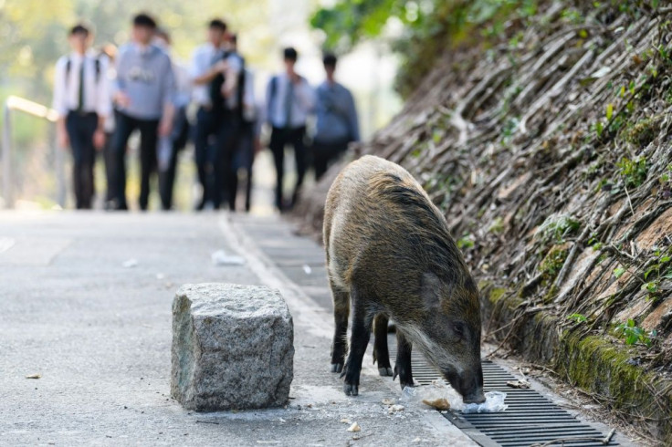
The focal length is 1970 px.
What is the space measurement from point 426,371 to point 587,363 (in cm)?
163

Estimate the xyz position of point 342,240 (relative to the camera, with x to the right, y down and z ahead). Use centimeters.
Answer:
(4, 9, 1077)

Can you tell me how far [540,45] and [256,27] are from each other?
50.6 m

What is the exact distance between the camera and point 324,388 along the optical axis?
33.5 feet

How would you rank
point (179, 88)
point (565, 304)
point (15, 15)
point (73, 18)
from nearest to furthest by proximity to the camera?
point (565, 304), point (179, 88), point (15, 15), point (73, 18)

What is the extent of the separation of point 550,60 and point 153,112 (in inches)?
410

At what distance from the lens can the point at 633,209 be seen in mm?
11297

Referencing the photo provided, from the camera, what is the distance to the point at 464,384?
9.48m

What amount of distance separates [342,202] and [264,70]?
62.0 m

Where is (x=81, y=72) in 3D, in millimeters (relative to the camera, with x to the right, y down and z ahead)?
(-3498, -2079, 27156)

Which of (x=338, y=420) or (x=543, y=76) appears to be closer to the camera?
(x=338, y=420)

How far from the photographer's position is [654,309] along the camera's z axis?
9492mm

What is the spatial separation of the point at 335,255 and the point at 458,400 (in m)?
1.57

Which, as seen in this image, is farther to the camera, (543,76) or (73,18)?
(73,18)

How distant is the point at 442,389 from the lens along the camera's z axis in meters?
10.1

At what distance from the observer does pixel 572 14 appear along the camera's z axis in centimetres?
1762

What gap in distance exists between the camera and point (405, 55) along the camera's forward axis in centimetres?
3002

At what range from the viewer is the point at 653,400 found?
8406mm

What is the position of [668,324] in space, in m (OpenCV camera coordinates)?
(1.54, 0.47, 9.12)

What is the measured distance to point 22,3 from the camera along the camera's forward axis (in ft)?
193

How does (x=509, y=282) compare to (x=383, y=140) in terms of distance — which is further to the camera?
(x=383, y=140)

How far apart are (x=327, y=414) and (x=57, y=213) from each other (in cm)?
1725

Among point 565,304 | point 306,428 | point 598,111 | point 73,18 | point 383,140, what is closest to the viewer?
point 306,428
